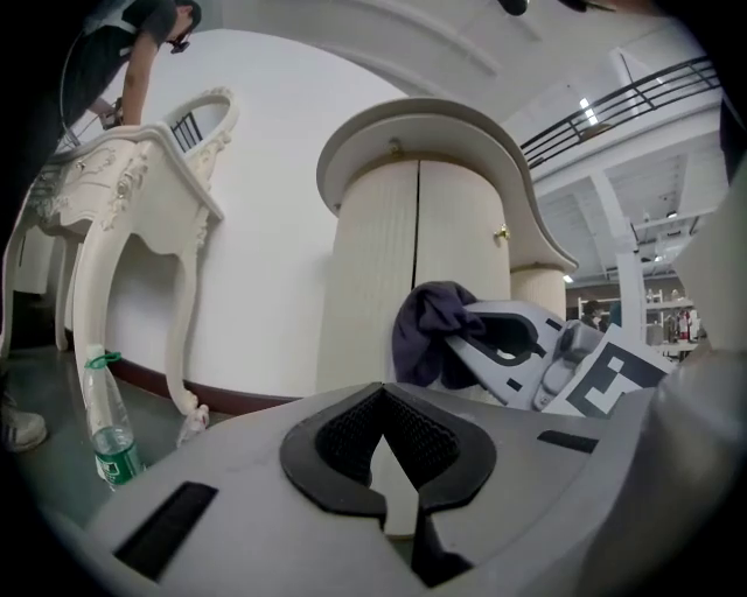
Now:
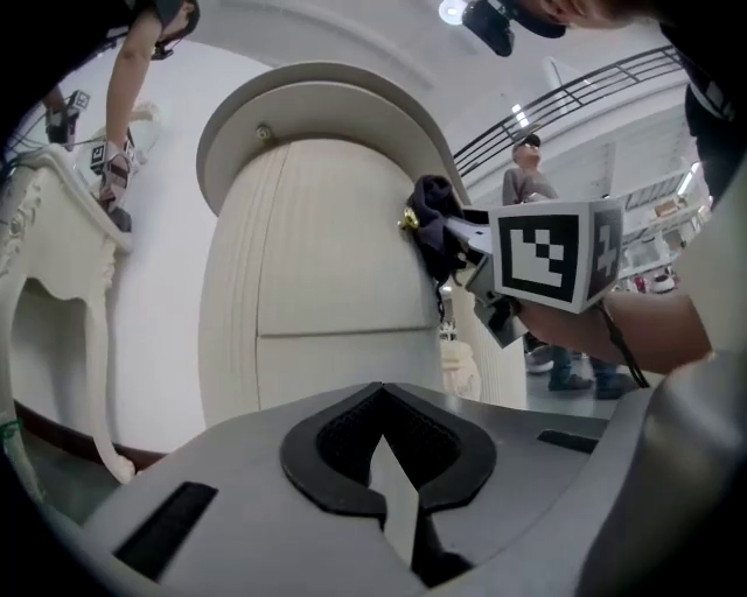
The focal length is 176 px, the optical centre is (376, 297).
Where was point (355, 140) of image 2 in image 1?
[466, 163]
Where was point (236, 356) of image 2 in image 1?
[392, 306]
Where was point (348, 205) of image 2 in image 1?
[468, 220]
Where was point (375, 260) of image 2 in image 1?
[482, 259]
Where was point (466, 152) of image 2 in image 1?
[531, 145]
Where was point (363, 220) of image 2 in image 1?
[476, 231]
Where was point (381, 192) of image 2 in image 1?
[485, 211]
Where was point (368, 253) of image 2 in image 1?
[479, 254]
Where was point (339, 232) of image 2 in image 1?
[464, 238]
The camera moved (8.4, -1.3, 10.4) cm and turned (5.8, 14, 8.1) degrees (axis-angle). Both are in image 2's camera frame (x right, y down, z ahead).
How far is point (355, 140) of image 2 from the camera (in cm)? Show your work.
Match in image 1: (466, 163)
Lens distortion: too large to triangulate
Depth ≈ 18.6 cm
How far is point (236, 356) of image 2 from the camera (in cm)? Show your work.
Match in image 1: (392, 306)
Lens distortion: too large to triangulate
Depth ≈ 11.9 cm
